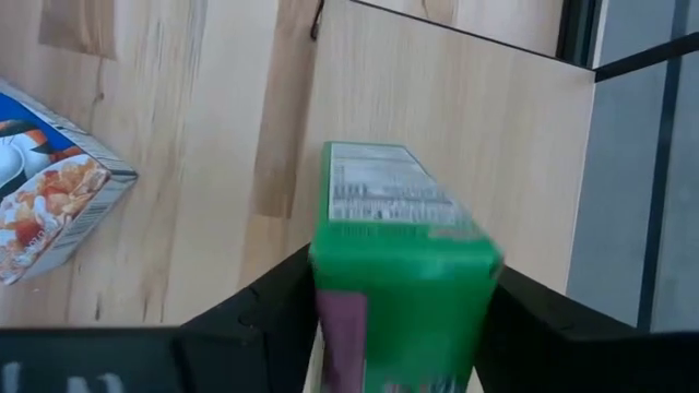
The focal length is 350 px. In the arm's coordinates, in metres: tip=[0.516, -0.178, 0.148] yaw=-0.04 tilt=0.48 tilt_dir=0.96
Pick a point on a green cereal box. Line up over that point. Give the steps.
Green cereal box: at (399, 272)
Spot straight below the gripper: (387, 258)
Offset right in the image ~ -0.012 m, ignoring height (the point only appears right of the landing spot because of the viewpoint)
Offset up in the image ~ 0.003 m
Image right, in the arm's axes = (cos(yaw), sin(yaw)) = (cos(-0.04), sin(-0.04)) = (0.999, -0.040)
Image up, in the arm's axes = (-sin(yaw), cos(yaw)) = (0.040, 0.999)
Move = offset right * image right + offset up * image up = -0.012 * (0.999, -0.040) + 0.003 * (0.040, 0.999) = (-0.012, 0.003) m
Target = tip + move = (0.516, -0.178) + (-0.012, 0.003) = (0.504, -0.175) m
Distance to move = sqrt((-0.012)**2 + 0.003**2) = 0.012 m
Lined up to begin with (within 0.02 m)? 0.012 < 0.02, so yes
